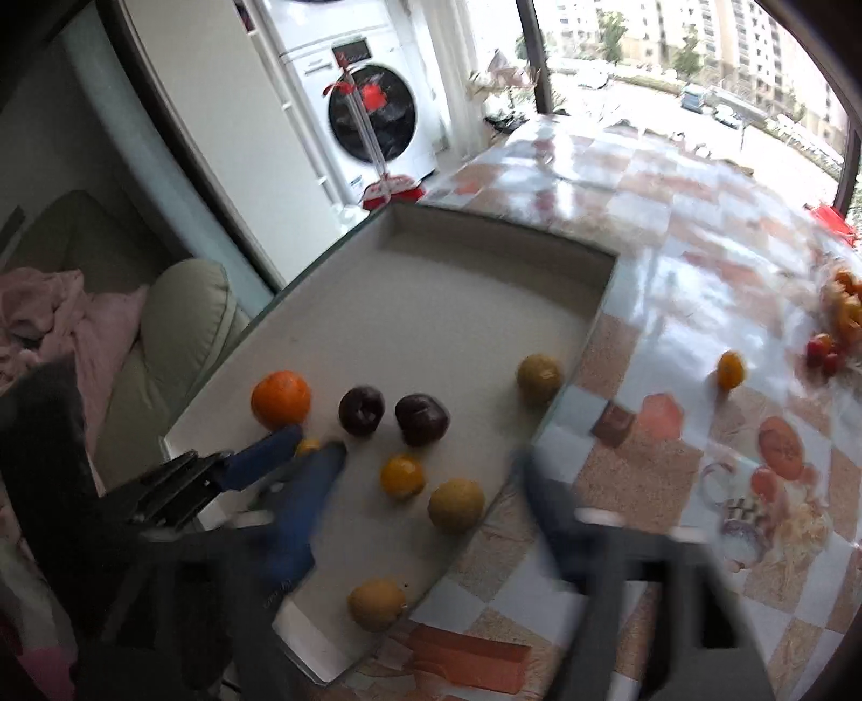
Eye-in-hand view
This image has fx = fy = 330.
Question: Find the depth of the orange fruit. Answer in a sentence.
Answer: The depth is 15 centimetres.

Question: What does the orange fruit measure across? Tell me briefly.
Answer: 2 centimetres, roughly.

